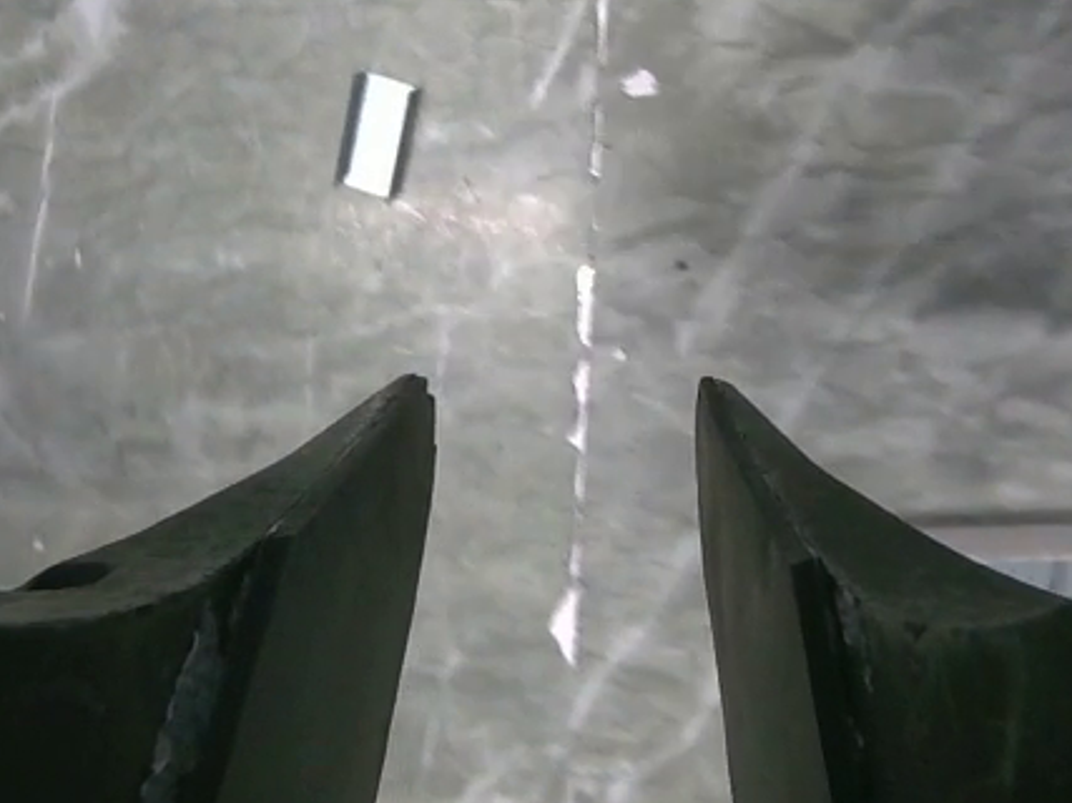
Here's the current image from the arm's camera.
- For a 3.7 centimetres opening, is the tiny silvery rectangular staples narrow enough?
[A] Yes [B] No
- A
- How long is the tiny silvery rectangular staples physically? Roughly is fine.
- 3 centimetres
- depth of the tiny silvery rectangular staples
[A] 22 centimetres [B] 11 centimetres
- A
